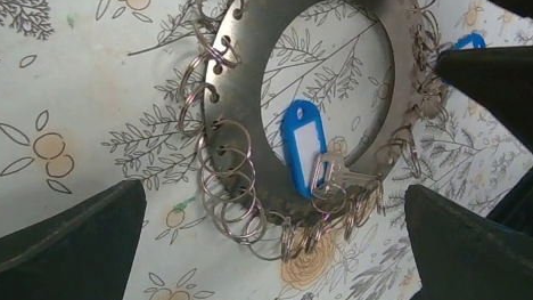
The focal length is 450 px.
Operator: The blue tag at (302, 128), left or right of the fingertips, and how much?
Robot: Right 1.3 cm
Operator: From the fingertips, how far forward (along the gripper axis) is the blue tag at (302, 128)?
Robot: 5.9 cm
